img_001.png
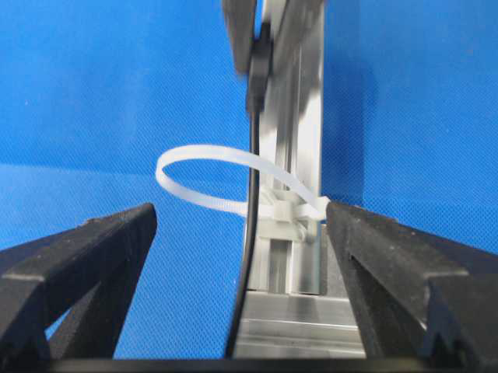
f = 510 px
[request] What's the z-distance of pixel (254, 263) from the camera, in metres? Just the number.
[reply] 0.192
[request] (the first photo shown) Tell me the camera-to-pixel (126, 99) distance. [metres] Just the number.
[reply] 0.259
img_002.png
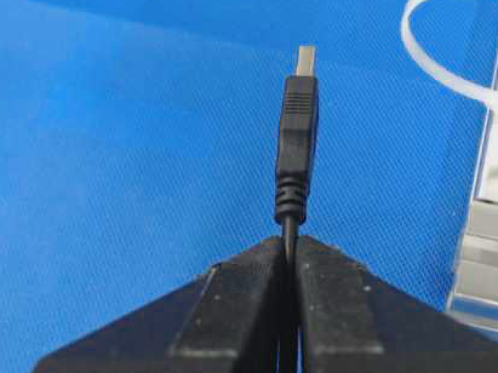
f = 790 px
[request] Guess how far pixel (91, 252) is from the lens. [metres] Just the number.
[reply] 0.251
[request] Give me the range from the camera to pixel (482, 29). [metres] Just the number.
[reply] 0.277
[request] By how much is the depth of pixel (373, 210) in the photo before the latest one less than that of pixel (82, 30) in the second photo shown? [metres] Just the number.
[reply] 0.068
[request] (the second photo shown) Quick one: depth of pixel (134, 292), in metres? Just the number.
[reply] 0.243
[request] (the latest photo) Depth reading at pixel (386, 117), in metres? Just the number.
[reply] 0.264
